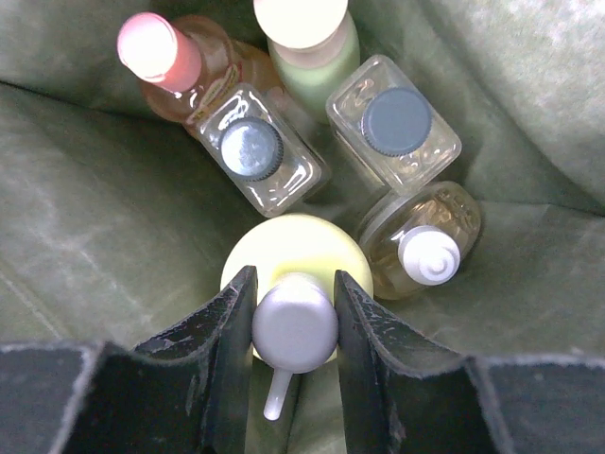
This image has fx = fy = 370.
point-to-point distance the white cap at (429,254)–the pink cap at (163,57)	6.3 inches
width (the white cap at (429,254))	1.4 inches
